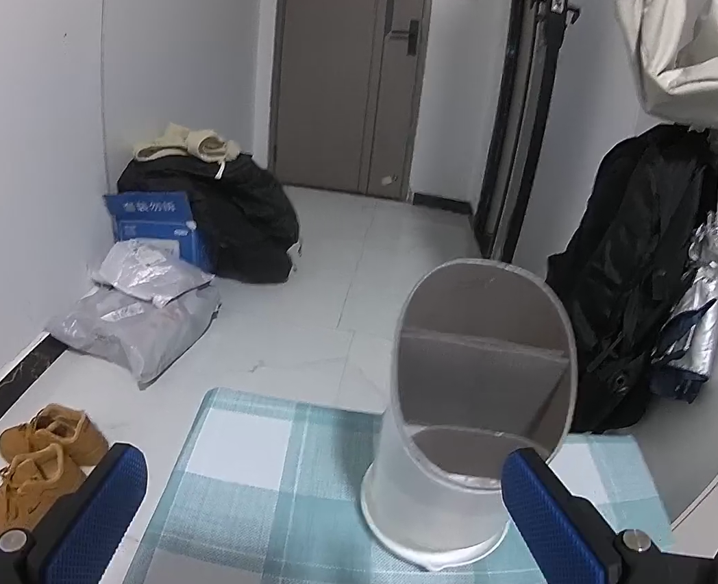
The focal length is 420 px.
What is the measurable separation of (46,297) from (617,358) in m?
1.23

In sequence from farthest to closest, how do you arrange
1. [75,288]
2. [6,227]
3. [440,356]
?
[75,288] → [6,227] → [440,356]

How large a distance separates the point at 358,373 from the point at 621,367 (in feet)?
2.38

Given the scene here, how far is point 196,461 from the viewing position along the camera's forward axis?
0.30m

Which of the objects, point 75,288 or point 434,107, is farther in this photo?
point 434,107

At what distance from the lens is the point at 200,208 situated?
44.79 inches

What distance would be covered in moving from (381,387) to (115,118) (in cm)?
111.6

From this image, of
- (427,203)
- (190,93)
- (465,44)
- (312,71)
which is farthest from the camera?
(427,203)

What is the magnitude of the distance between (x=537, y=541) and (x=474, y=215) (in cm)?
232.1

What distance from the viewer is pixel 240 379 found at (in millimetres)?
1003

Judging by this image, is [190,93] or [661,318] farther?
[190,93]

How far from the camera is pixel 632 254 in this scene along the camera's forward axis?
418 millimetres

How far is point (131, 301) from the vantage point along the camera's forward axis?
3.316 feet

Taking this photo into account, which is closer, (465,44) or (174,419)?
(174,419)

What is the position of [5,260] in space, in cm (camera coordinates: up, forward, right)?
(10.0, 73.1, -81.6)

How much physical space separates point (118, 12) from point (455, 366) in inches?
53.11

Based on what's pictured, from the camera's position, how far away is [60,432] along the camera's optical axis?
2.139 ft

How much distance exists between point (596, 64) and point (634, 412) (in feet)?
2.53

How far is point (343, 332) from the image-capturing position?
4.078 feet

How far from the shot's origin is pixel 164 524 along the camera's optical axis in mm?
239

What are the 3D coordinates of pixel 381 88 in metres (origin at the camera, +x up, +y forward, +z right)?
(1.167, 2.232, 0.150)

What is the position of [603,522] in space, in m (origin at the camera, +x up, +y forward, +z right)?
(-0.047, 0.069, 0.054)

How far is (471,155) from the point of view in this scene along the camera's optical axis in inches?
92.17
